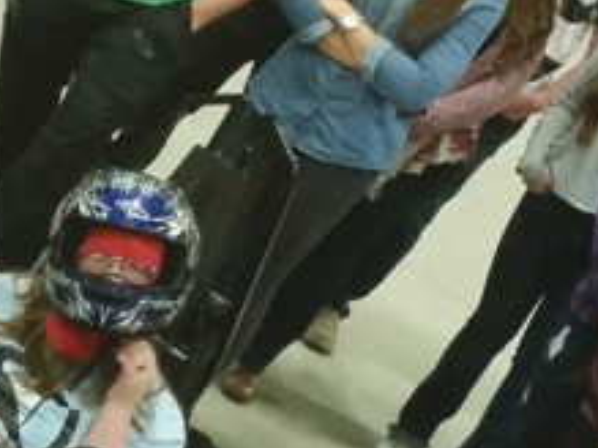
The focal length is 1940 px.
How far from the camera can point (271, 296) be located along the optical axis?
472cm

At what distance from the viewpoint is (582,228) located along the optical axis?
4.87 m

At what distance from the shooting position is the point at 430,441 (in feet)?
17.5

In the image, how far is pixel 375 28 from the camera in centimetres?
418

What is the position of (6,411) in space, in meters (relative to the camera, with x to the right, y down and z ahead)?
(-0.49, 0.31, 3.20)

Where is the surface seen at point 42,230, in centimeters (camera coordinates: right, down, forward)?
(-55, 1, 414)

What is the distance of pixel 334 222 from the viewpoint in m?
4.51

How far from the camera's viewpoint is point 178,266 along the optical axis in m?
3.29

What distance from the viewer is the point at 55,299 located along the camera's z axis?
3221mm

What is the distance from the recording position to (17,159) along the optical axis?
13.9 feet

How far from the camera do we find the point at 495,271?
4.96m

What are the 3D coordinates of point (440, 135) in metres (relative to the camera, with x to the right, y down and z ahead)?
(0.34, -0.21, 4.75)
